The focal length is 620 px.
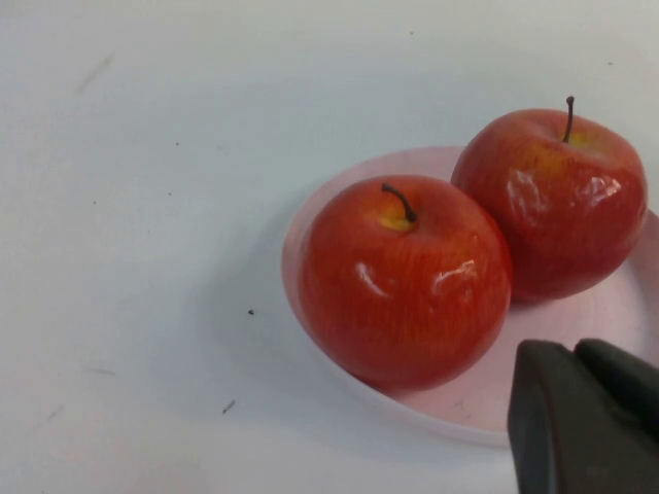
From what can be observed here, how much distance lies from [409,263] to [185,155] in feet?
0.728

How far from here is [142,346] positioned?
271 mm

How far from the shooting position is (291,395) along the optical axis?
0.251 meters

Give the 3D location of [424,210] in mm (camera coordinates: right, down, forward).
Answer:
(35, -16, 219)

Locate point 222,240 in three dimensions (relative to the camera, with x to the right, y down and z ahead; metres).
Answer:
(-0.053, -0.008, 0.323)

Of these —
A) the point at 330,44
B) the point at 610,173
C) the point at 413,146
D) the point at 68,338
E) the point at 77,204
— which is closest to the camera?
the point at 610,173

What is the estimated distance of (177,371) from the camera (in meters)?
0.261

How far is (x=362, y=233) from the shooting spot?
21.1cm

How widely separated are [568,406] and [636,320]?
216mm

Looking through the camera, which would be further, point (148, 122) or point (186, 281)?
point (148, 122)

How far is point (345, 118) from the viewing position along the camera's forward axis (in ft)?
1.355

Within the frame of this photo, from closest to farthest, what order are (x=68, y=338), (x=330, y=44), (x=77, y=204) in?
1. (x=68, y=338)
2. (x=77, y=204)
3. (x=330, y=44)

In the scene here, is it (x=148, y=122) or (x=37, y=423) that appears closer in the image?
(x=37, y=423)

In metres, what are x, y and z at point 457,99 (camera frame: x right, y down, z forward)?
(0.091, -0.108, 0.430)

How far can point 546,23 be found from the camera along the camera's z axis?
1.712 feet

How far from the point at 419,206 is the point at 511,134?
0.177ft

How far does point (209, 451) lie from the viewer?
23.4 centimetres

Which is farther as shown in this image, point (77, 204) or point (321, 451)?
point (77, 204)

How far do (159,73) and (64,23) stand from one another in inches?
5.19

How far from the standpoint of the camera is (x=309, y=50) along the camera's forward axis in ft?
1.605

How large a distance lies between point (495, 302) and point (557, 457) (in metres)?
0.144

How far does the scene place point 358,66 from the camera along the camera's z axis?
1.538ft

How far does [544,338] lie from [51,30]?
1.516 feet
